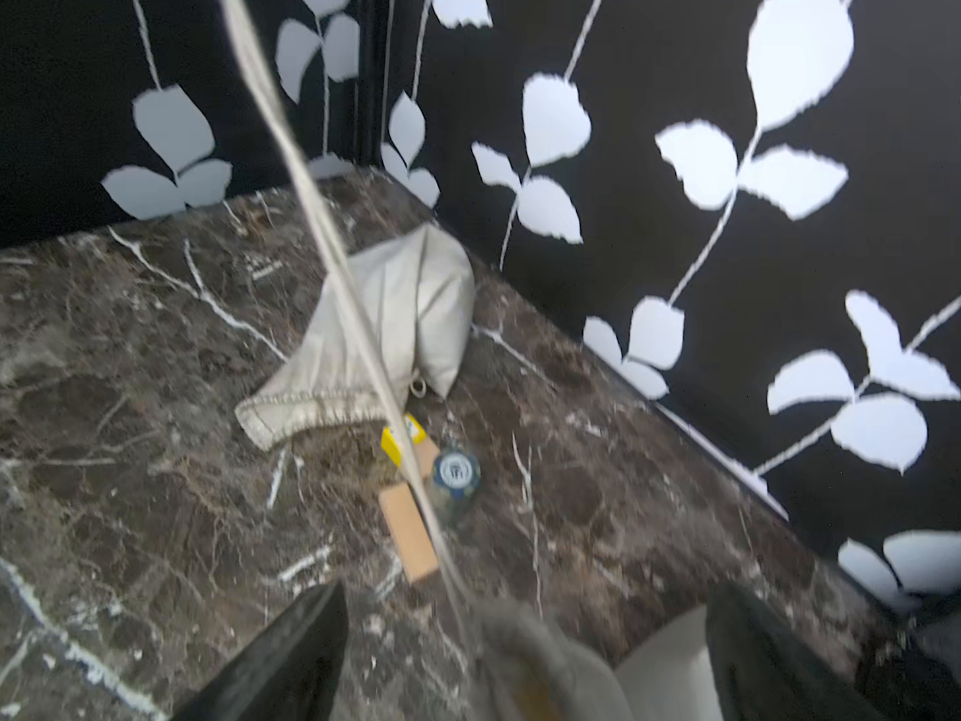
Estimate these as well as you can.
The lateral offset of the cream cloth soil bag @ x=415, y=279 from the gripper fingertips is 11 cm left.
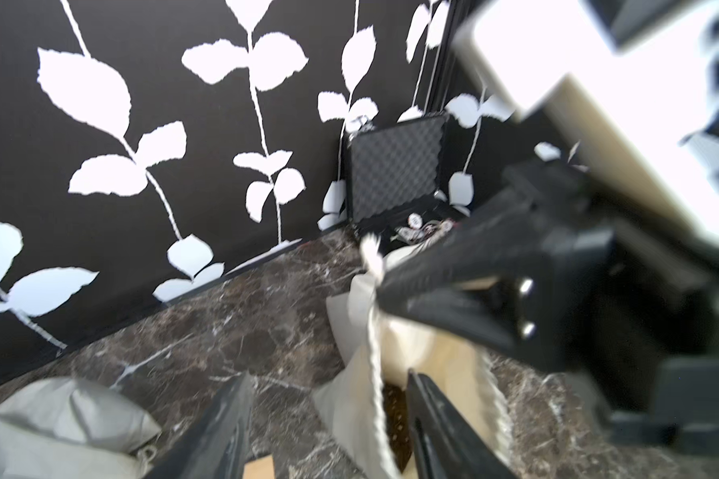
The lateral offset of the cream cloth soil bag @ x=63, y=431 from the gripper fingertips is 29 cm left.
